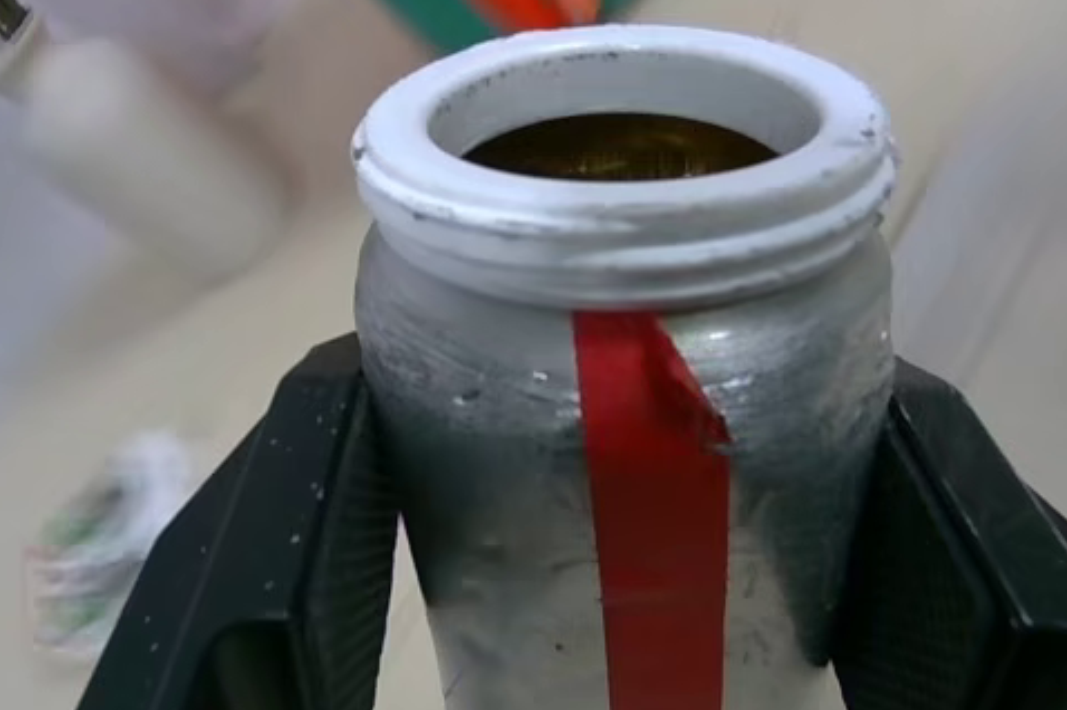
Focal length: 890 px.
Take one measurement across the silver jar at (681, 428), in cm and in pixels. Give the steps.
Actual size ~ 3.9 cm
Edges: (382, 428), (876, 428)
Apparent size = 876 - 382 = 494 px
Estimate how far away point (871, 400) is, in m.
0.068
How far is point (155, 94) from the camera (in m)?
0.490
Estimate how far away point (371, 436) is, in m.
0.075
